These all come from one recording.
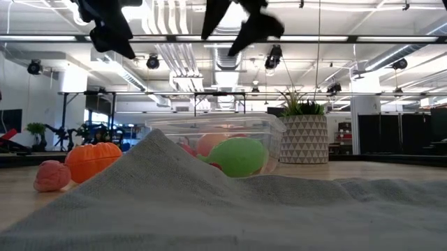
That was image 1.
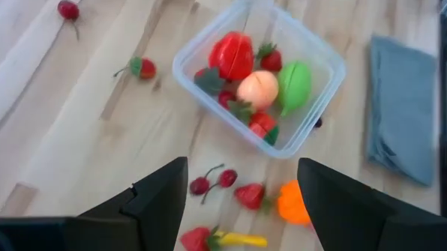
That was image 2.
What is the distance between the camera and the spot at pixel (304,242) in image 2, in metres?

0.304 m.

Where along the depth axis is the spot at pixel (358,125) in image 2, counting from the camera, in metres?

0.372 m.

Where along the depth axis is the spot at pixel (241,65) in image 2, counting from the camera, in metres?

0.304 m.

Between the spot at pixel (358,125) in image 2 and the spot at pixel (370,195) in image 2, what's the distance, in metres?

0.345 m.

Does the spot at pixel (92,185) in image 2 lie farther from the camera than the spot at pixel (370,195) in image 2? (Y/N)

Y.

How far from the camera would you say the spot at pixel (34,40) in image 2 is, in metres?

0.304 m.

